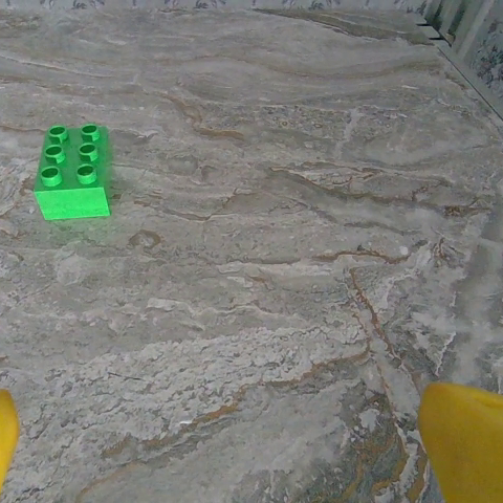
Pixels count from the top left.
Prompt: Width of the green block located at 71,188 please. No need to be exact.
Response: 0.03 m

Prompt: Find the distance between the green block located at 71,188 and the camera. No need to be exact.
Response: 0.19 m

